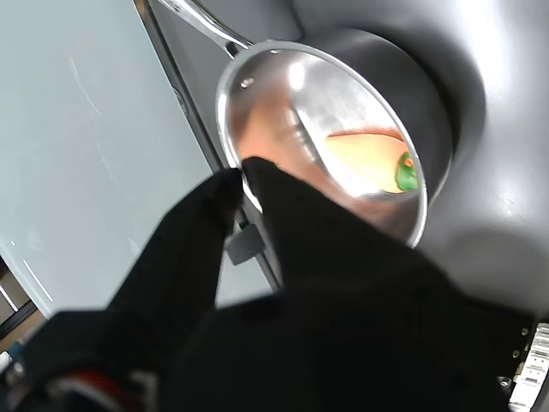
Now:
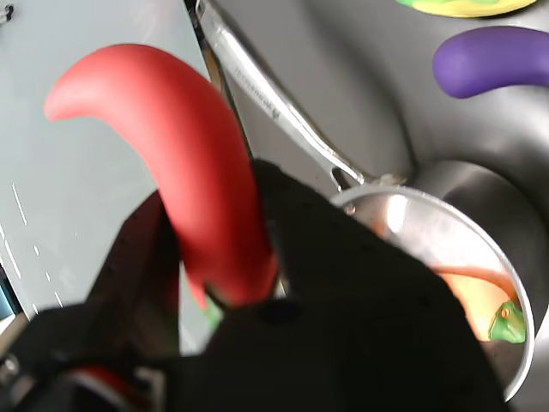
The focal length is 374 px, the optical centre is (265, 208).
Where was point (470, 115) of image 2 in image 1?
out of view
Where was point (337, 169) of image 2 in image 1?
[230, 43]
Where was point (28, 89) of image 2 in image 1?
out of view
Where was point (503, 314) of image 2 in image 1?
[408, 163]
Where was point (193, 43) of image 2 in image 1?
out of view
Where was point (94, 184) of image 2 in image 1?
[41, 109]
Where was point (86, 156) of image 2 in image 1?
[32, 86]
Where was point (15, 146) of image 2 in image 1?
out of view
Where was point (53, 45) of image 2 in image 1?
out of view
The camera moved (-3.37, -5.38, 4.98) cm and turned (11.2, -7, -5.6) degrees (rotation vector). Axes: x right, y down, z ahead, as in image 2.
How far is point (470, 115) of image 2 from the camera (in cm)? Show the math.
Match in image 1: out of view, so can't triangulate
Depth by eye ~ 23.6 cm
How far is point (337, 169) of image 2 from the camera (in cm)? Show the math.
Match in image 1: (230, 43)
Lens distortion: too large to triangulate
Depth by eye ~ 25.8 cm
